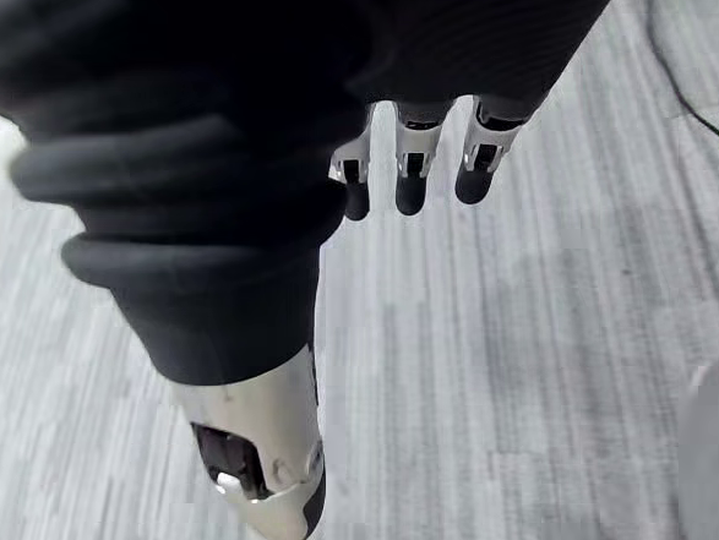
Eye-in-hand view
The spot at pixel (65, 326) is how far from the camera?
Roughly 112.2 centimetres.
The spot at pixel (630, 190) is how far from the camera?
Roughly 50.7 centimetres.
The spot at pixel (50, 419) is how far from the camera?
Roughly 100.2 centimetres.
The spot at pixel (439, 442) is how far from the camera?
Roughly 53.4 centimetres.
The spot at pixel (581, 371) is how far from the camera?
Roughly 47.4 centimetres.
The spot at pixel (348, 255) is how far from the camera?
Roughly 73.8 centimetres.
